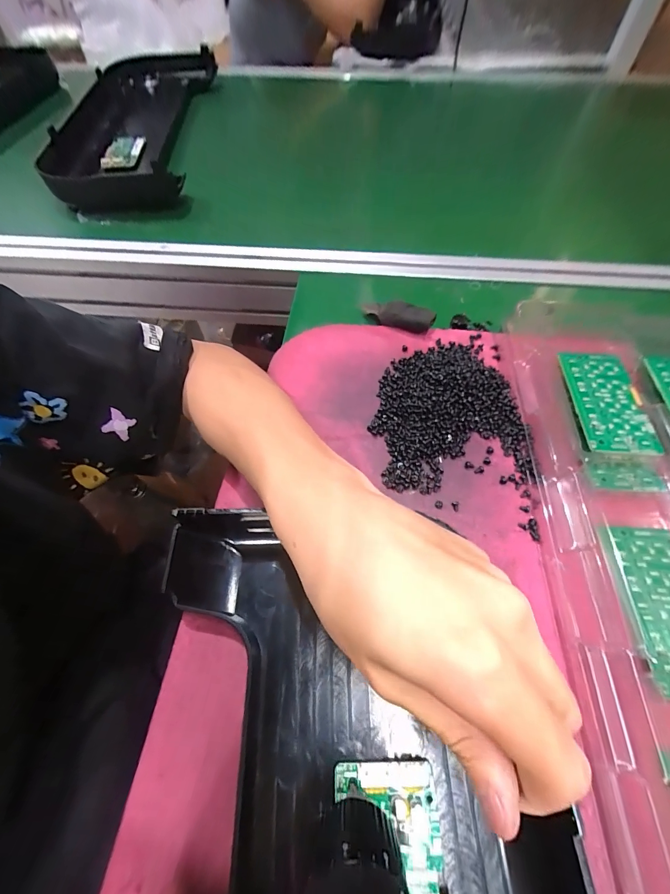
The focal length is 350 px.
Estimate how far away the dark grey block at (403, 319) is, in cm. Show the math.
Opposite edges: (363, 307), (433, 323)
True size ≈ 6.7 cm
Size in the image = √((433 - 363)² + (323 - 307)²) = 72 px
Distance from the camera = focal length × true size / size in the image = 350 × 6.7 / 72 = 32.6 cm
